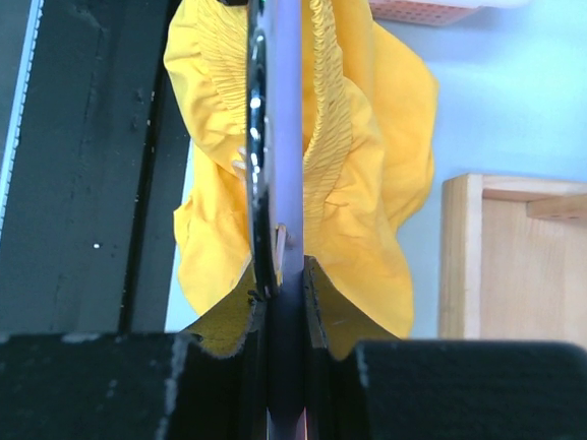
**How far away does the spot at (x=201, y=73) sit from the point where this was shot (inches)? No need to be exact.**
Around 11 inches.

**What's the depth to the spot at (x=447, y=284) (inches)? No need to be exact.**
Around 16 inches.

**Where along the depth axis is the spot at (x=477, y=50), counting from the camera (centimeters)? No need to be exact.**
Around 44 centimeters.

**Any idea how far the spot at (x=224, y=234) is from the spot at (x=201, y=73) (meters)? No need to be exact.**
Around 0.12 meters.

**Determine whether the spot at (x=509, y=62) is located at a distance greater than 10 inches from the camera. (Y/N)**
Y.

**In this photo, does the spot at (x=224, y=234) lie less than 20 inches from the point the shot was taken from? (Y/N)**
Y.

